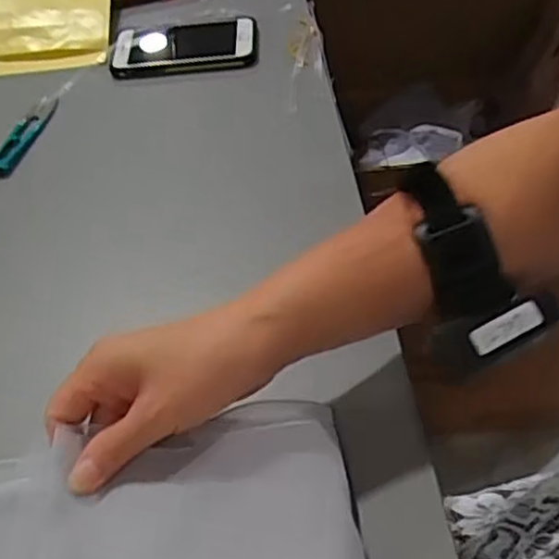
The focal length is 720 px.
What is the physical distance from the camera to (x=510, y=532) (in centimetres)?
44.9

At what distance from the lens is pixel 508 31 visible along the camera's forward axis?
1006 mm

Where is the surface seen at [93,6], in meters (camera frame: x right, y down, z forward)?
(-0.183, -0.268, 0.700)

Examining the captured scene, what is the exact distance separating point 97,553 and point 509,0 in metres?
0.875

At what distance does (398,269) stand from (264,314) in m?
0.078

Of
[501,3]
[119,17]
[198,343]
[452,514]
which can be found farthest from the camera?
[501,3]

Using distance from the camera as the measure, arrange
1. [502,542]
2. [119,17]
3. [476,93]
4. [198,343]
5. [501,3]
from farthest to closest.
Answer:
[476,93], [501,3], [119,17], [502,542], [198,343]

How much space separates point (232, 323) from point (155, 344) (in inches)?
1.69

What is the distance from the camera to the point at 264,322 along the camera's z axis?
368 millimetres

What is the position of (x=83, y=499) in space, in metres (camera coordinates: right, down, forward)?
(-0.101, 0.114, 0.371)

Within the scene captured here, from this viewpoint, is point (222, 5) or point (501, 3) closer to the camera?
point (222, 5)

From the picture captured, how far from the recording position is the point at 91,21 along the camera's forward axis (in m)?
0.695

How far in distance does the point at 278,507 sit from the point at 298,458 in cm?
3.0

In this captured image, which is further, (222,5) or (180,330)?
(222,5)

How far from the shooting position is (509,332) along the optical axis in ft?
1.255

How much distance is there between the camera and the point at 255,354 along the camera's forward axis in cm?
37.1

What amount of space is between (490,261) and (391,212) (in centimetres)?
5.8

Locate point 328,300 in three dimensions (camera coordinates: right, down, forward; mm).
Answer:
(26, 11, 382)

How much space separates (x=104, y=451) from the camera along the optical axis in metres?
0.369

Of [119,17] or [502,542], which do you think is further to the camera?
[119,17]

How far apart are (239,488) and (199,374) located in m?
0.064

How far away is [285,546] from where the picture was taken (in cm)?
36.3

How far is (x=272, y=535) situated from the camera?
0.365 metres
